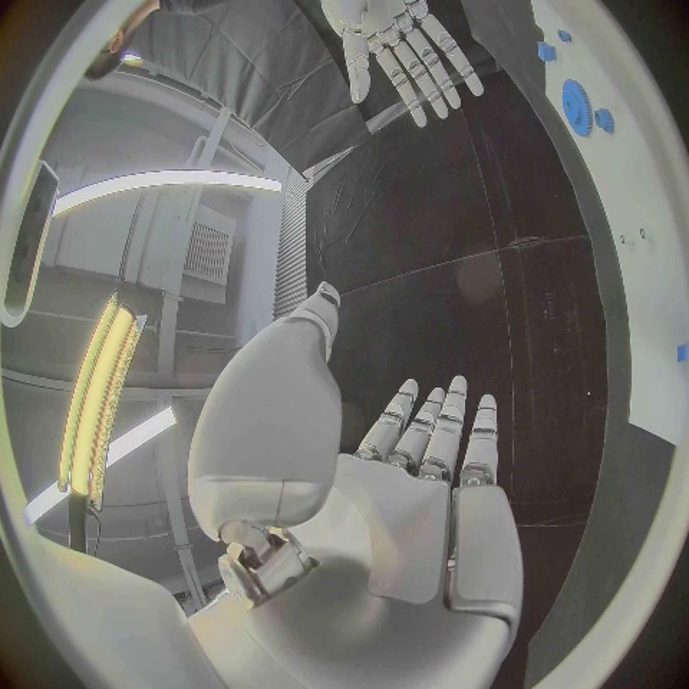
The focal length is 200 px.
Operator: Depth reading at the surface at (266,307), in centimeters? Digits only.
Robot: 162.2
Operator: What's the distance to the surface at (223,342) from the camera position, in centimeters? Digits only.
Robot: 175.6
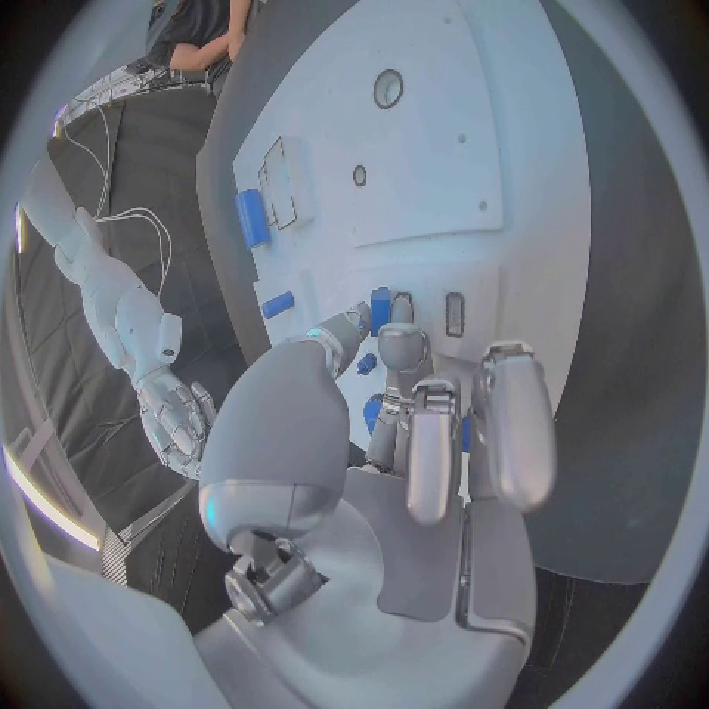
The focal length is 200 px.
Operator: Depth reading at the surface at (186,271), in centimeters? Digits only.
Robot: 73.2
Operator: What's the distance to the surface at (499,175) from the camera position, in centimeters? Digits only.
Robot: 6.6
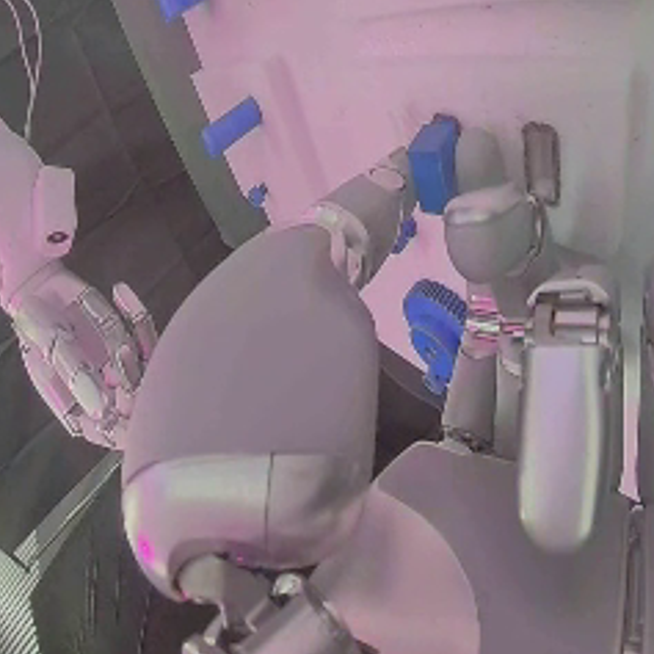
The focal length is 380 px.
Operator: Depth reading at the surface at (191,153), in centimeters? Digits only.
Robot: 54.8
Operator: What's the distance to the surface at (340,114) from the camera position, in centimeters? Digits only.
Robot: 17.1
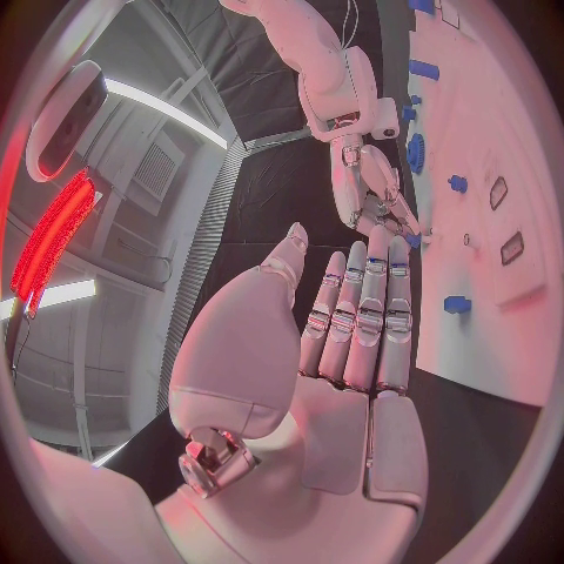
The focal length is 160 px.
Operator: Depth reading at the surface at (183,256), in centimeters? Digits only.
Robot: 144.8
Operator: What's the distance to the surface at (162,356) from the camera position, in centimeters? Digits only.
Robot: 128.5
